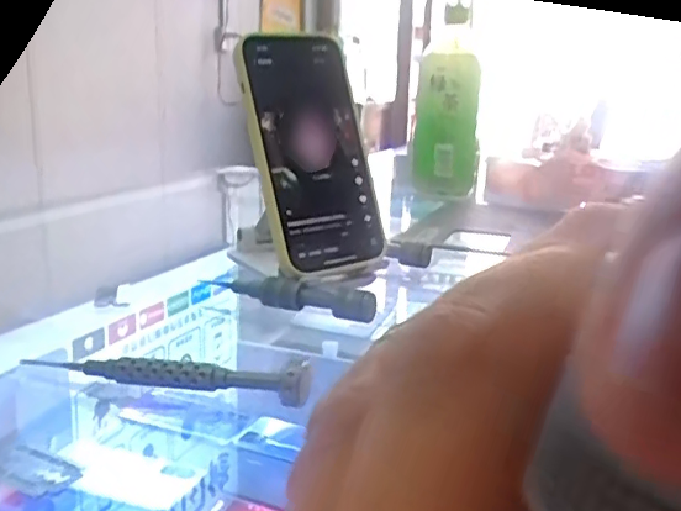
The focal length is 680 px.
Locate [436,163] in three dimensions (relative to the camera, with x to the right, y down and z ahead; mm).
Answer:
(111, -107, 795)

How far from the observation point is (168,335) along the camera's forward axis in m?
2.352

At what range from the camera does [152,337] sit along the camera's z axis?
91.42 inches

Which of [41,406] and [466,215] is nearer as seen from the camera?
[466,215]

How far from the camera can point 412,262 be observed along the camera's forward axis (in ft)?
1.610

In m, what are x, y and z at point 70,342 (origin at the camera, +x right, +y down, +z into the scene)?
(-0.772, 0.249, 1.957)

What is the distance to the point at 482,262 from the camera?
0.562 m

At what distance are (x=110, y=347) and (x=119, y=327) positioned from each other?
67 millimetres

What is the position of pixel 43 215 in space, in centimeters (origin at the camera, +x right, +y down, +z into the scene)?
(-78.1, -10.5, 179.9)

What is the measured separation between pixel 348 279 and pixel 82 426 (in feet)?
6.003

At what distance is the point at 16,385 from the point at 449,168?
1370mm

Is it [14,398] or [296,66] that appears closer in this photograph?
[296,66]

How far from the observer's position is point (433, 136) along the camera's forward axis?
2.526ft

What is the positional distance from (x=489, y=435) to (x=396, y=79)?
2819mm

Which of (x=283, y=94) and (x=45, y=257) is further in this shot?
(x=45, y=257)

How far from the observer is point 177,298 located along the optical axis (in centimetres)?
233.7

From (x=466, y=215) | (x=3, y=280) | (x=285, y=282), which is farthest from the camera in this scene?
(x=3, y=280)

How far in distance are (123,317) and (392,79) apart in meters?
1.429

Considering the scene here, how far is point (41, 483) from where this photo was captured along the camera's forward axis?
1.788 metres

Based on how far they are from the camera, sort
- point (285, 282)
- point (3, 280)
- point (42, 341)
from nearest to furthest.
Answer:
point (285, 282)
point (3, 280)
point (42, 341)

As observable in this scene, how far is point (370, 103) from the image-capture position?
111.12 inches

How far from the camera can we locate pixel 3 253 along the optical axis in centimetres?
169.3

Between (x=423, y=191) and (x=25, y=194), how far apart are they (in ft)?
4.617
